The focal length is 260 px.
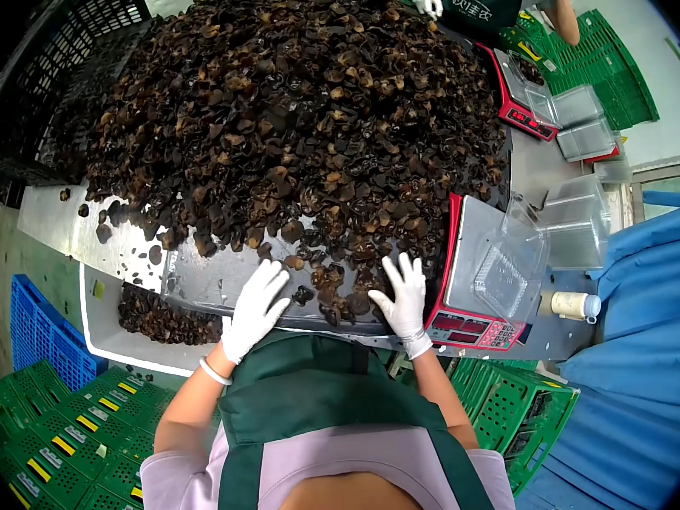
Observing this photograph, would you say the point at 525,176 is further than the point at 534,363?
No

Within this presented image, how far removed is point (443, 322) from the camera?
0.490 m

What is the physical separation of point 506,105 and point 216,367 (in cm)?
96.9

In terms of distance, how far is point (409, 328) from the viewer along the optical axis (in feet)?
1.457

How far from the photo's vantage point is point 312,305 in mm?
499

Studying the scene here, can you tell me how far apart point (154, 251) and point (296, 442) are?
0.447m

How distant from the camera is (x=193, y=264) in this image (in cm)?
45.3

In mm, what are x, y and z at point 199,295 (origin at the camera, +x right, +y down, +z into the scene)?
(-275, 77, 455)

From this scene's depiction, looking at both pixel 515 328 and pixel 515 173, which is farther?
pixel 515 173

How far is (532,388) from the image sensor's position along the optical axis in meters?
0.476

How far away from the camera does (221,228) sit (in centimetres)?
45.0

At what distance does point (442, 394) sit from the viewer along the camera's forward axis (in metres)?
0.387

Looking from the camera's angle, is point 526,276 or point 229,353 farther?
point 526,276

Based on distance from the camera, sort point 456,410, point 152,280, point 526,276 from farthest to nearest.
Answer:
1. point 526,276
2. point 152,280
3. point 456,410

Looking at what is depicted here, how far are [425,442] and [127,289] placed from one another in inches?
44.94

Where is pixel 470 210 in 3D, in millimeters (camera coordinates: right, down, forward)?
(253, -87, 460)

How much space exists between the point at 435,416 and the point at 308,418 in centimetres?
13.9

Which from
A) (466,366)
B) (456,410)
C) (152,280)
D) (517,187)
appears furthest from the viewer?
(466,366)

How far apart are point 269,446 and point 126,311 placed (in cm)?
100.5

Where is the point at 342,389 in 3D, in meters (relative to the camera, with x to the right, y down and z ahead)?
(0.003, 0.133, 0.236)

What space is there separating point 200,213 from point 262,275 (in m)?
0.169

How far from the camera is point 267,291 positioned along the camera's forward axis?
439 millimetres

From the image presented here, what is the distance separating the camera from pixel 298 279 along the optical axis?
1.625 feet
